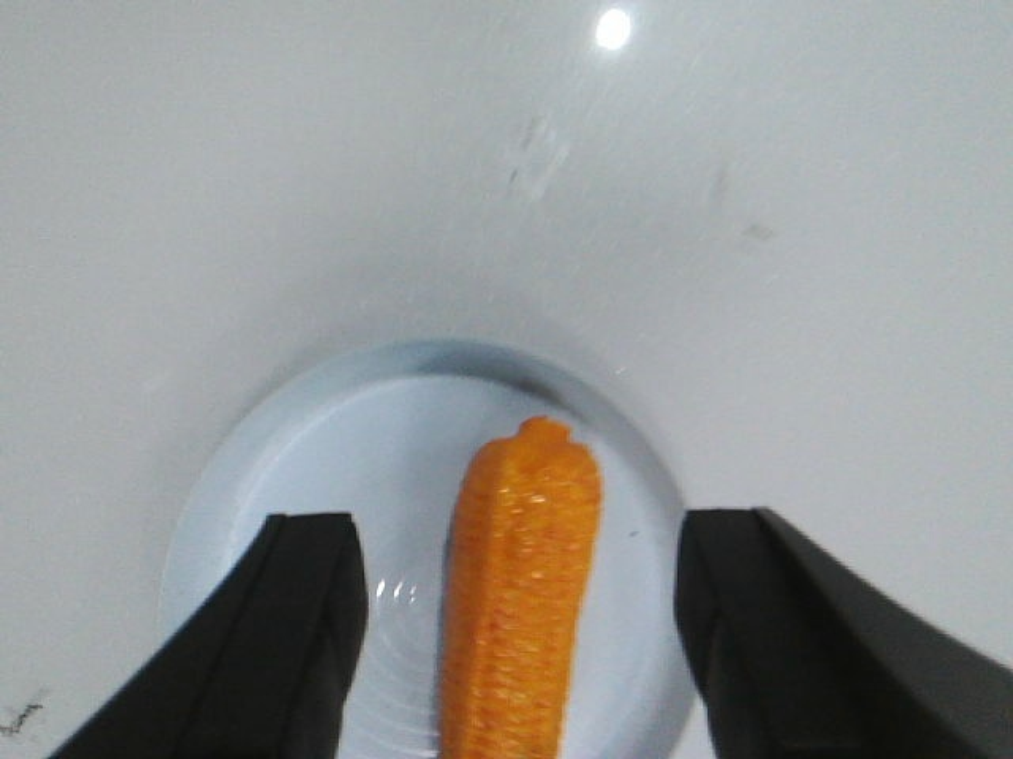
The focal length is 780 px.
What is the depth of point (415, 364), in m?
0.269
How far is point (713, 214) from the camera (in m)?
0.283
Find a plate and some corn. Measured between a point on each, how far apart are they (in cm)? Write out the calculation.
Plate: pixel (371, 435), depth ≈ 27.3 cm
Corn: pixel (529, 502), depth ≈ 23.0 cm
Offset across the image ≈ 5.6 cm
Depth offset = 27.3 − 23.0 = 4.3 cm
Straight-line distance = √(offset across the image² + depth offset²) = √(5.6² + 4.3²) = 7.1 cm
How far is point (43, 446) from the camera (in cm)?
27.4
